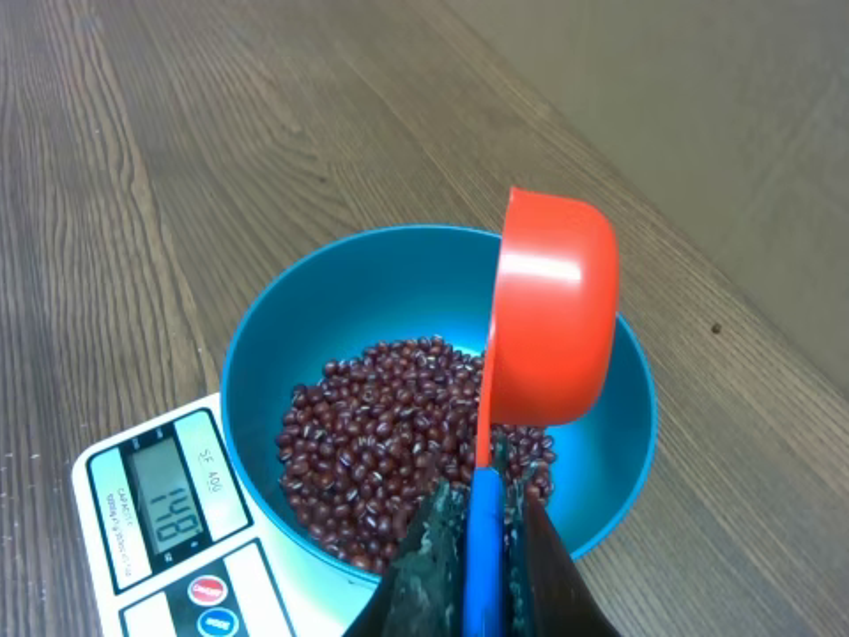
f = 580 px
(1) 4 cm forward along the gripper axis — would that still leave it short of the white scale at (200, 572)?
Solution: Yes
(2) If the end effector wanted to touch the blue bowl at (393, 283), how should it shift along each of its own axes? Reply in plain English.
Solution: Go 5.6 cm left, 3.5 cm down and 19.8 cm forward.
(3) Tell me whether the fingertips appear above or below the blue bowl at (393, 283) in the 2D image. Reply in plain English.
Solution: The fingertips appear below the blue bowl at (393, 283) in the 2D image.
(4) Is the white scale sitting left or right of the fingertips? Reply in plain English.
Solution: It's left for the white scale.
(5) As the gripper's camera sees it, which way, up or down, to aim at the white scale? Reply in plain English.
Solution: Go down to aim at the white scale.
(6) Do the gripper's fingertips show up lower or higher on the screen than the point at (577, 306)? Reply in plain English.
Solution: The gripper's fingertips are lower in the image.
